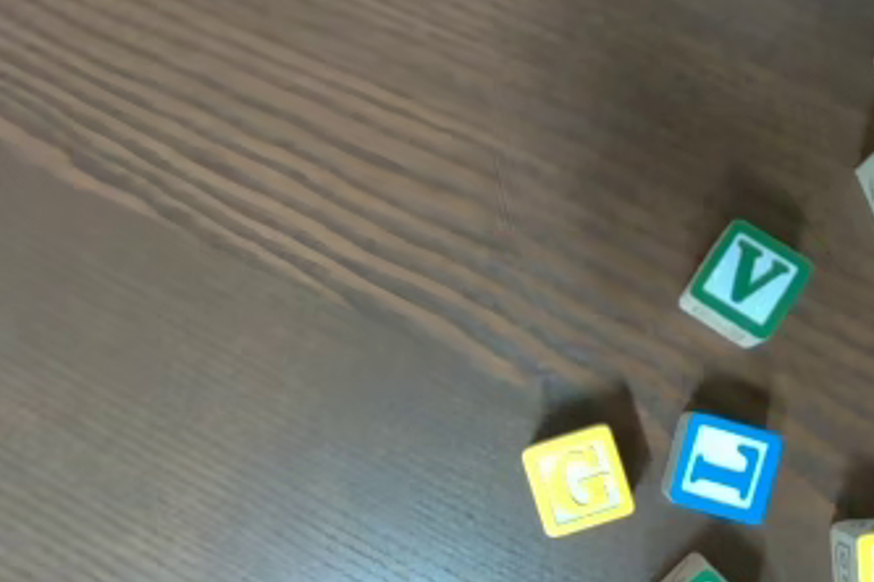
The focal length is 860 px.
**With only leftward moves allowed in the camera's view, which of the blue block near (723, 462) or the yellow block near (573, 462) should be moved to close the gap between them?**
the blue block

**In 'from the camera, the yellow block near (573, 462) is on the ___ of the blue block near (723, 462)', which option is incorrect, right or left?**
right

